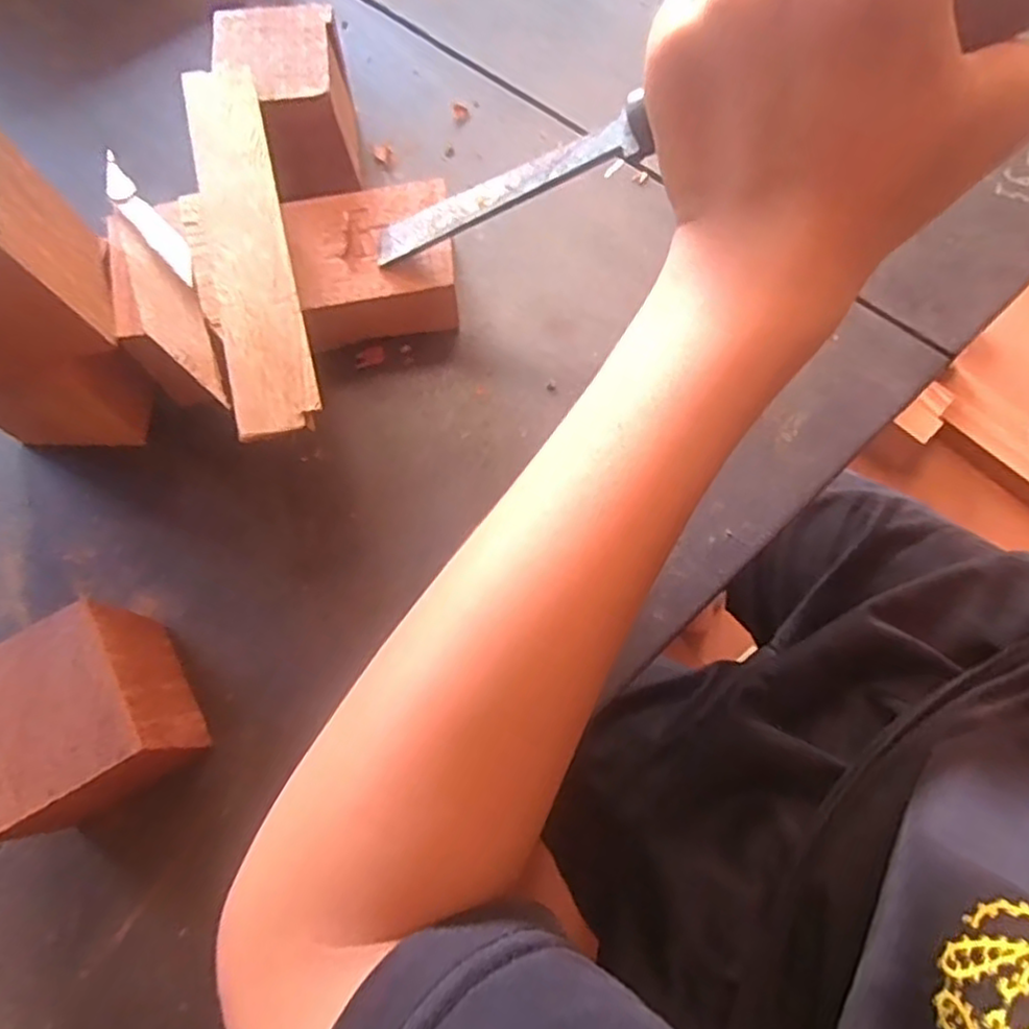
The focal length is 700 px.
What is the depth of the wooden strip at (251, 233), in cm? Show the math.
Edge pixels: (202, 73), (277, 435)
Actual size ≈ 13.8 cm
Apparent size = √((277 - 202)² + (435 - 73)²) = 370 px
Depth = focal length · actual size / apparent size = 700 · 13.8 / 370 = 26.1 cm
